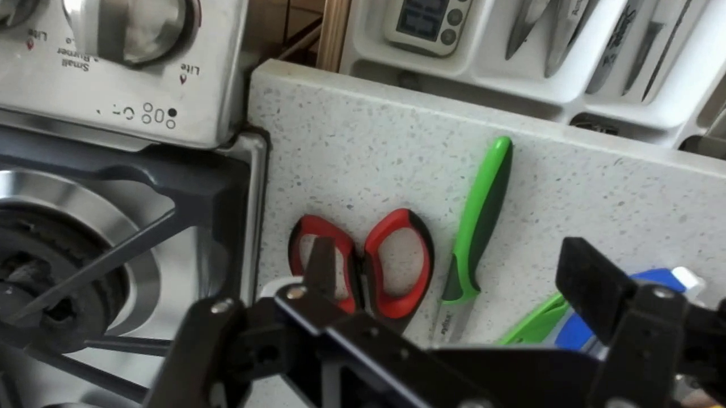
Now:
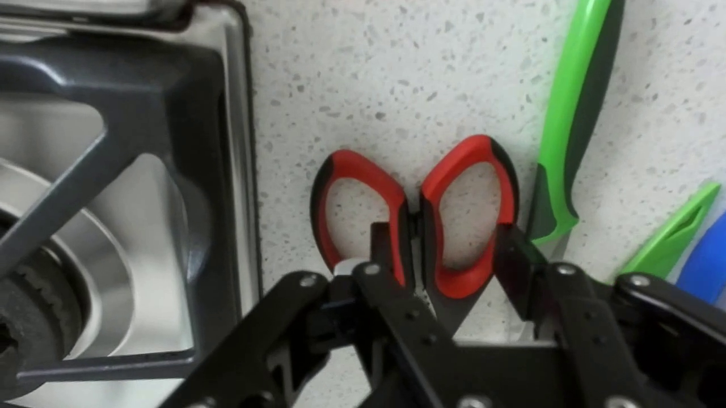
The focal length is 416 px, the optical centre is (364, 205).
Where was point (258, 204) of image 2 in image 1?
[260, 249]
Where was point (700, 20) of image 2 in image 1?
[567, 179]
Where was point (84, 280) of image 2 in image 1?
[128, 274]
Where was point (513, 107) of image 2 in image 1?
[440, 214]
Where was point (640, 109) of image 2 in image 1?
[526, 227]
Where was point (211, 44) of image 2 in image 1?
[245, 159]
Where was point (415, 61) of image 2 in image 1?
[376, 178]
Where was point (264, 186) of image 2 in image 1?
[266, 238]
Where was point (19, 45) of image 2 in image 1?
[130, 154]
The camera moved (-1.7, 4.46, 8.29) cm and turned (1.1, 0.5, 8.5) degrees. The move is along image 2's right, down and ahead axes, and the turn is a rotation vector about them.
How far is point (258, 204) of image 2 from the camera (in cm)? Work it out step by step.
Match in image 1: (260, 249)
Lens distortion: small
With the camera's turn undone = (260, 249) rotated by (-1.1, -0.5, -8.5) degrees = (264, 272)
Shift in y = 272 - 204 = 68 px
Pixels from centre = 272 - 205 = 67 px
Depth = (focal length * move down - pixels from centre * move ahead) / shift = (416 * 4.46 - 67 * 8.29) / 68 = (1855.36 - 555.43) / 68 = 1299.93 / 68 = 19.1 cm
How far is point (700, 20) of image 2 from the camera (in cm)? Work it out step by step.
Match in image 1: (567, 179)
Lens distortion: small
With the camera's turn undone = (567, 179) rotated by (-1.1, -0.5, -8.5) degrees = (557, 158)
Shift in x = 557 - 700 = -143 px
Pixels from centre = 557 - 364 = 193 px
Depth = (focal length * move right - pixels from centre * move ahead) / shift = (416 * (-1.7) - 193 * 8.29) / (-143) = (-707.2 - 1599.97) / (-143) = -2307.17 / (-143) = 16.1 cm
